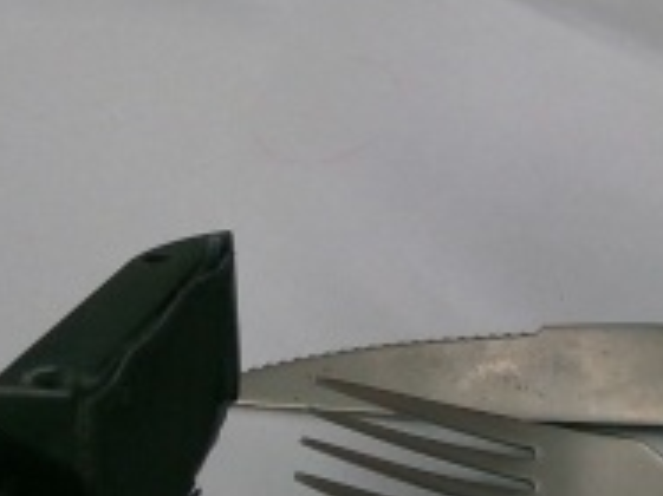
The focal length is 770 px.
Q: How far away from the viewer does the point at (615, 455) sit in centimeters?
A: 12.7
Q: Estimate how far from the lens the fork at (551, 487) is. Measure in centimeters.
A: 12.7
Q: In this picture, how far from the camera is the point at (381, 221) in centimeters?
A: 17.3
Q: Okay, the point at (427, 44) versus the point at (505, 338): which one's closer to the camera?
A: point at (505, 338)
